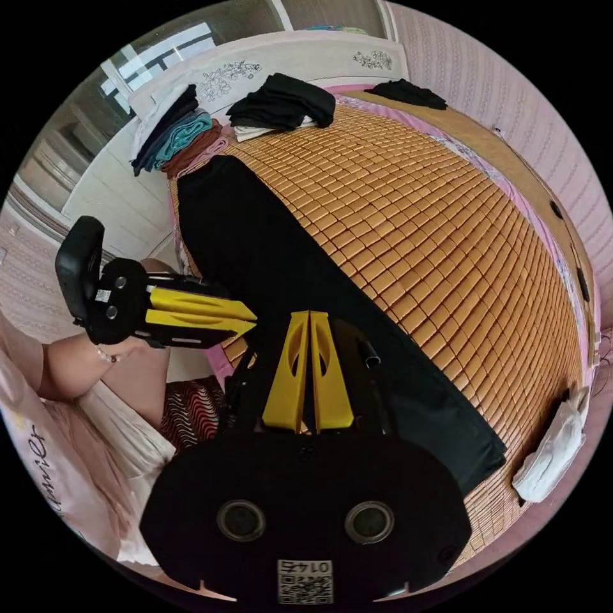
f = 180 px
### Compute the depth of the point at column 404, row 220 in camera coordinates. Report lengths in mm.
245 mm

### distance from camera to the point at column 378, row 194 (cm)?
26.4 cm

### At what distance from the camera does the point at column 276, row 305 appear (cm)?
23.7 cm

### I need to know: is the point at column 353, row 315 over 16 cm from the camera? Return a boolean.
true

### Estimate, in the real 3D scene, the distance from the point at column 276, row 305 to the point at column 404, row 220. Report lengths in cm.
24.3 cm

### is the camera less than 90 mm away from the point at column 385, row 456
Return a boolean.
true

